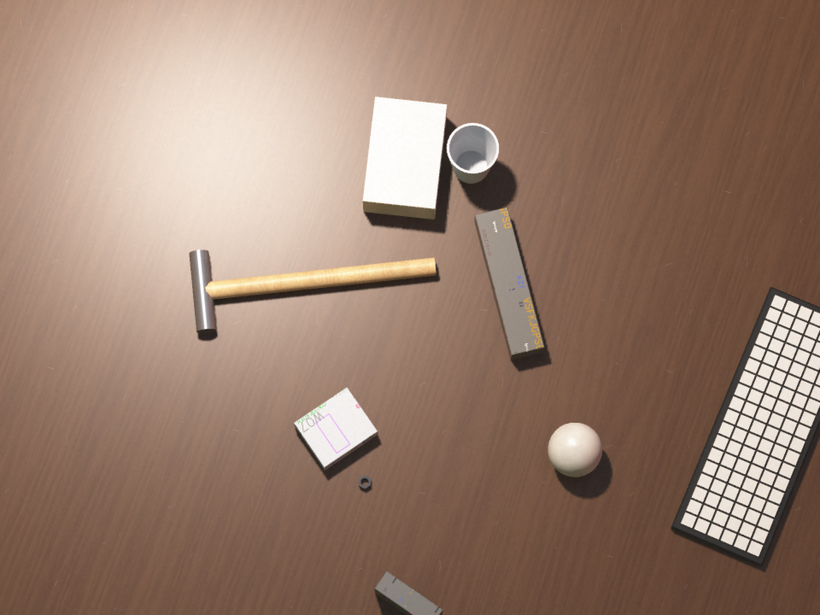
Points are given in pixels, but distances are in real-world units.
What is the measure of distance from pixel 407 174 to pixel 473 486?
0.430 meters

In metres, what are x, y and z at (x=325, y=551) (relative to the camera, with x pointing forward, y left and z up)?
(3.351, 0.112, -0.325)

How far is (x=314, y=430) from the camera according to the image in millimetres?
3358

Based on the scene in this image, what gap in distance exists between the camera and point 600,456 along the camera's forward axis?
3.328 meters

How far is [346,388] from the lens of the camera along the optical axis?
337.0cm

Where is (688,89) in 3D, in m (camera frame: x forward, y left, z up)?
(3.486, -0.386, 0.303)

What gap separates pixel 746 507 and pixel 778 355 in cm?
21.2

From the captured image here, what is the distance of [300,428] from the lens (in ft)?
11.017

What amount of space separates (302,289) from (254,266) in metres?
0.076

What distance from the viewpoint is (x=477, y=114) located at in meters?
3.478

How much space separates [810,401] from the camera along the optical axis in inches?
132.95

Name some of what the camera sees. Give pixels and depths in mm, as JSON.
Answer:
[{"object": "ball", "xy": [575, 449], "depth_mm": 3307}, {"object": "box", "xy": [405, 597], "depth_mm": 3270}]

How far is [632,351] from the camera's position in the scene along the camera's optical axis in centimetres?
340.8

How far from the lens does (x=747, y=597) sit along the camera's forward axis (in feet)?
10.954

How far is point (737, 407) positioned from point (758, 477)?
98 mm
